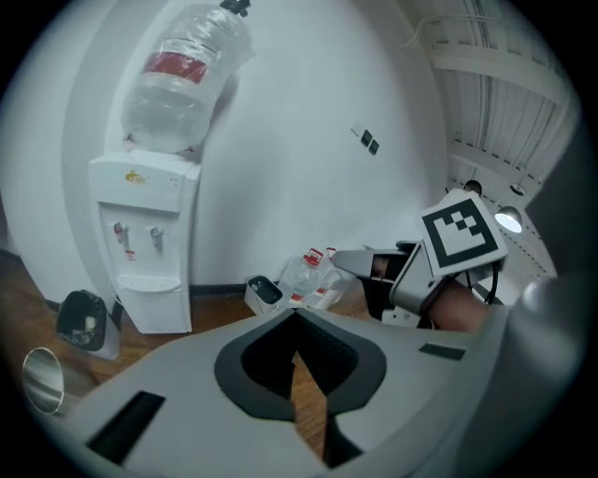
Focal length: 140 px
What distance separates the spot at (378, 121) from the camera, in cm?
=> 76.0 centimetres.
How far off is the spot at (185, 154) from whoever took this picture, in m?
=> 0.329 metres.
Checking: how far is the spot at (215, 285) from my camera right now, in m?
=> 0.845 metres.
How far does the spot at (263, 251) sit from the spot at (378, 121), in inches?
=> 48.3 inches.
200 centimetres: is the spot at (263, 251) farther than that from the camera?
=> No.
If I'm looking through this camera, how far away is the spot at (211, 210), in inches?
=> 23.7 inches.
